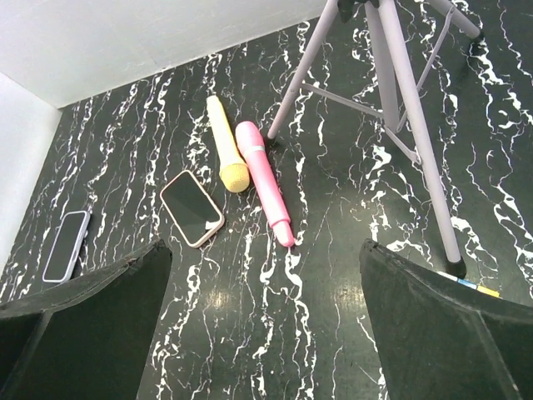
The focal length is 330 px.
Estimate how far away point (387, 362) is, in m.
0.114
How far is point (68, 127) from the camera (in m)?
0.884
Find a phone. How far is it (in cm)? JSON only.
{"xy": [196, 216], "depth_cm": 56.0}
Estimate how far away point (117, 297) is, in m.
0.098
